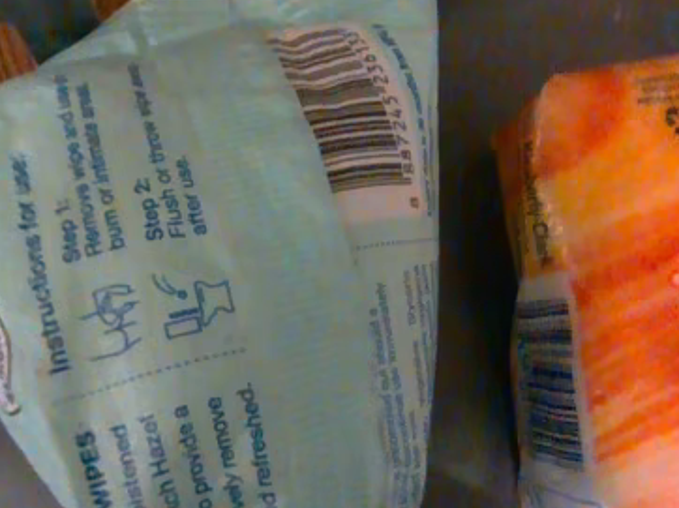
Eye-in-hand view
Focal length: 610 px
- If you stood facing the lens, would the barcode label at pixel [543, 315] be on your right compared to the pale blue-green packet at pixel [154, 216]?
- No.
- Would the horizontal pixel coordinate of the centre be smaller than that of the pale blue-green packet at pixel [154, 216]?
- No.
